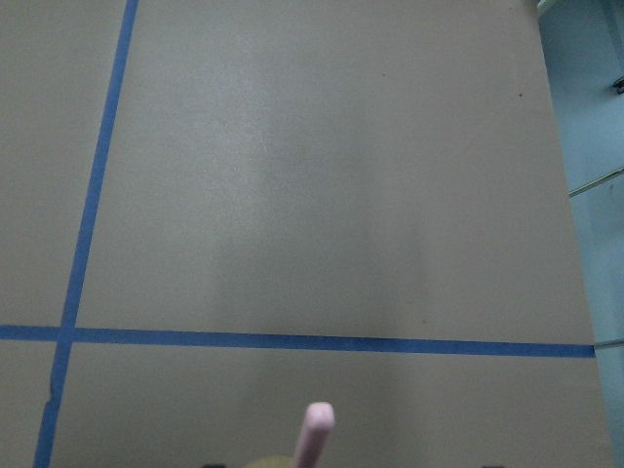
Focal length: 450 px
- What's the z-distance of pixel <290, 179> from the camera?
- around 375 mm
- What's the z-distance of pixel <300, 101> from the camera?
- around 400 mm
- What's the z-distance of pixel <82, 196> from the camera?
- around 350 mm
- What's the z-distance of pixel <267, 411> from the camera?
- around 316 mm
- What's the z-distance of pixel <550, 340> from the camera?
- around 358 mm
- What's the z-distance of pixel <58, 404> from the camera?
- around 302 mm
